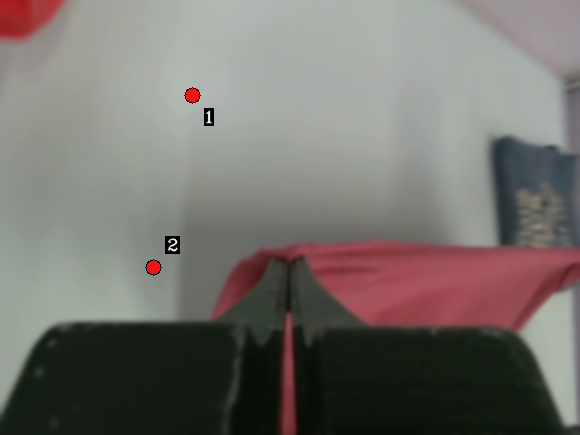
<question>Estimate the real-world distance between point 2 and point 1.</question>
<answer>0.174 m</answer>
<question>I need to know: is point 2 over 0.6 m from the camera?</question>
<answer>No</answer>
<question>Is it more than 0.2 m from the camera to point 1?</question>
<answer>Yes</answer>
